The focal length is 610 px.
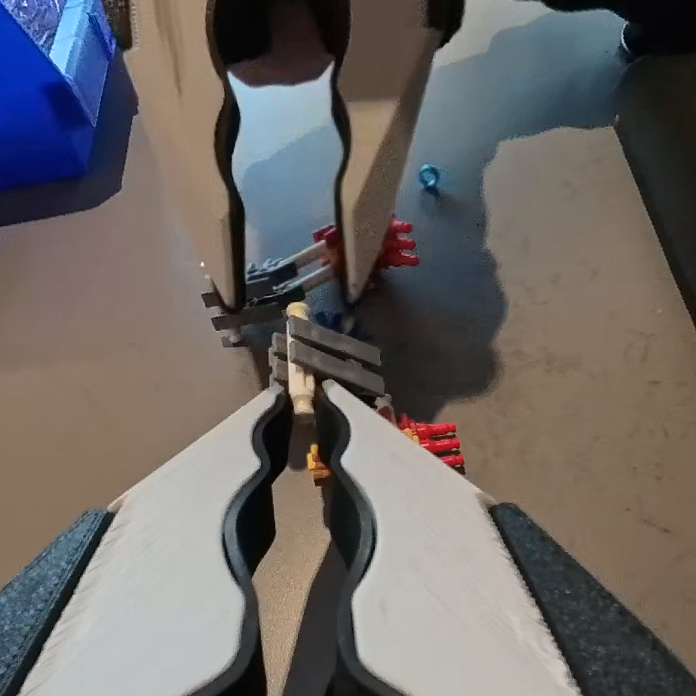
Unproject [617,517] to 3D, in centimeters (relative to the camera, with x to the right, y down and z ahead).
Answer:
(8.3, 5.4, 18.7)

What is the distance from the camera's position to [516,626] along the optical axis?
0.236 ft

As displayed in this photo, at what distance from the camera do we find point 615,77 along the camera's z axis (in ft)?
1.07

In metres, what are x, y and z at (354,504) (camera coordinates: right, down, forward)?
(0.001, 0.027, 0.097)

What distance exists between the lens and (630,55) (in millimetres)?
335

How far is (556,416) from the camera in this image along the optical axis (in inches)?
8.34

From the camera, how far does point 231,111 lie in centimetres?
16.3

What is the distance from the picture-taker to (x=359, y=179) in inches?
6.23

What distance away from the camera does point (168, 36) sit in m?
0.16

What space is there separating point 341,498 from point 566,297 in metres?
0.17

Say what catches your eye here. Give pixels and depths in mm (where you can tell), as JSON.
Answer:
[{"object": "build", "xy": [327, 351], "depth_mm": 157}, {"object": "table", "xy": [562, 359], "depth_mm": 226}, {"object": "white rod", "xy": [300, 387]}]

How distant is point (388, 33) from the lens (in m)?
0.16
